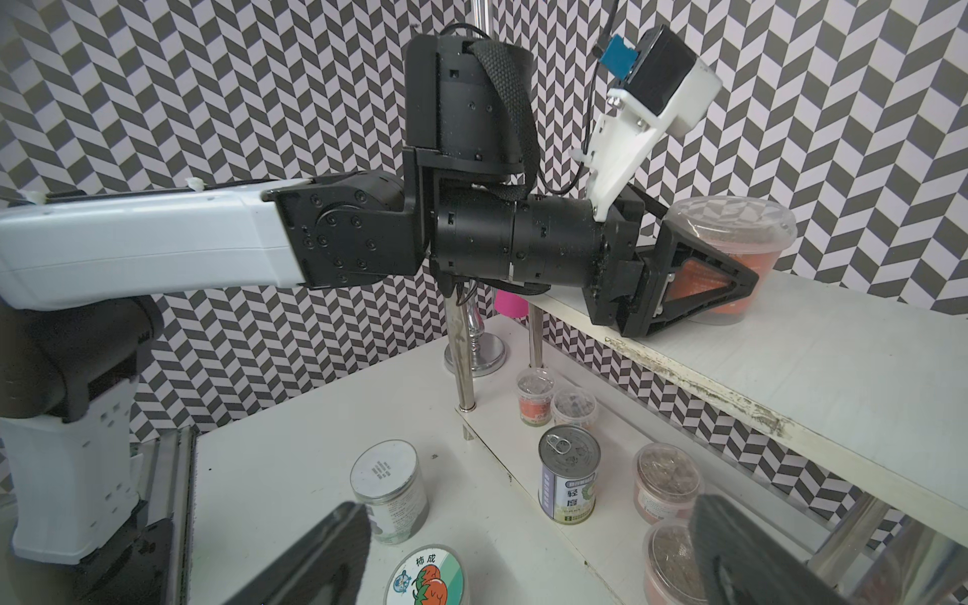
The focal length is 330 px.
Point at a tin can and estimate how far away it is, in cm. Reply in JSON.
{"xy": [569, 452], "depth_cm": 40.4}
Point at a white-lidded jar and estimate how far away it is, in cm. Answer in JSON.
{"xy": [667, 471], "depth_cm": 39.9}
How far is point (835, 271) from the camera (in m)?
0.396
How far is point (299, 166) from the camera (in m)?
0.612
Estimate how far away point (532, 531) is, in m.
0.466
